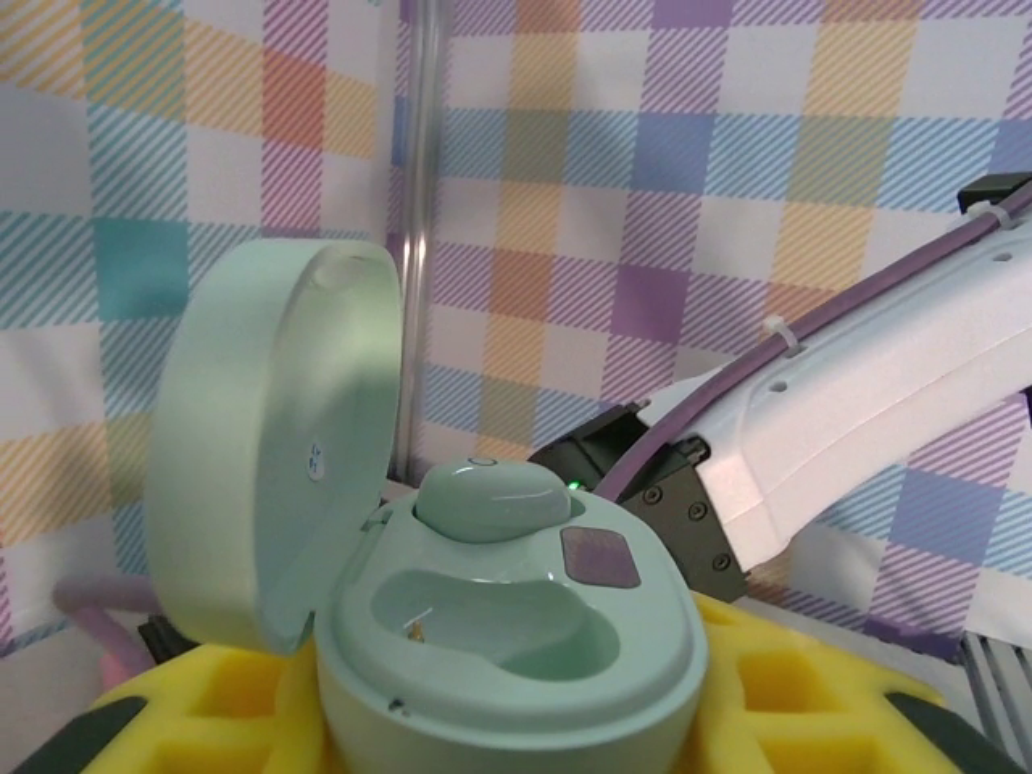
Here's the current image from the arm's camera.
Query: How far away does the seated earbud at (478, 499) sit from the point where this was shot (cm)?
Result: 8.3 centimeters or so.
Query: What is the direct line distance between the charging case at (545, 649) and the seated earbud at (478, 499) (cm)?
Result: Roughly 2.2 centimeters in a straight line.
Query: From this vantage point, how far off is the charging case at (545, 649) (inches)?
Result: 2.7 inches or so.
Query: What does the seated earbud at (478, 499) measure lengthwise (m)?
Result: Around 0.021 meters long.
